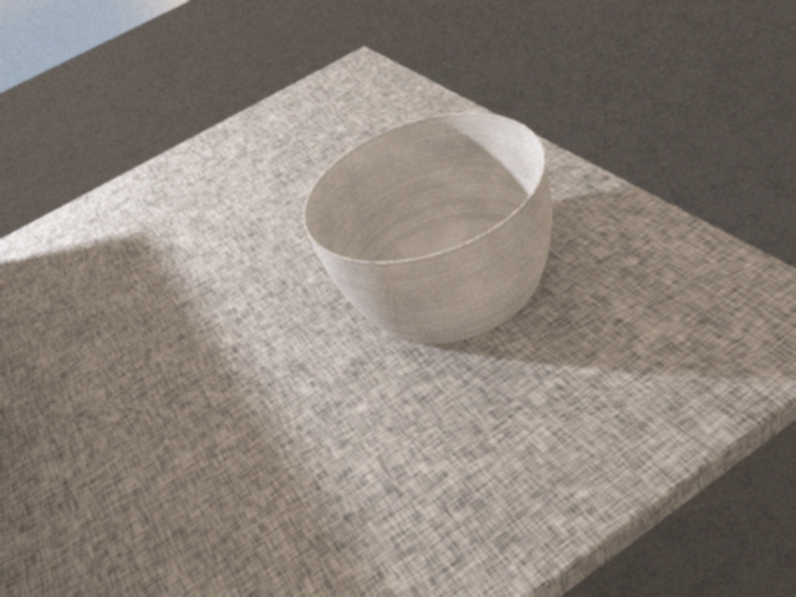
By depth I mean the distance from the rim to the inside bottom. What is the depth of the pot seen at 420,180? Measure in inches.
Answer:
5.1
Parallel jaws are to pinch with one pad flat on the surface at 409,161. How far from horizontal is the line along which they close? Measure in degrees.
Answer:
6
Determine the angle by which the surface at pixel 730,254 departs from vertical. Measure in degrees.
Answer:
90
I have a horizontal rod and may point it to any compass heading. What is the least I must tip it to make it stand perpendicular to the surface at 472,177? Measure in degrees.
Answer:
13
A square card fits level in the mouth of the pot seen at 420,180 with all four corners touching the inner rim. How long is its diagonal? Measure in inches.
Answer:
9.9
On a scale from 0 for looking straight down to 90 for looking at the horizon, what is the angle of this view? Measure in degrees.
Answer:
51
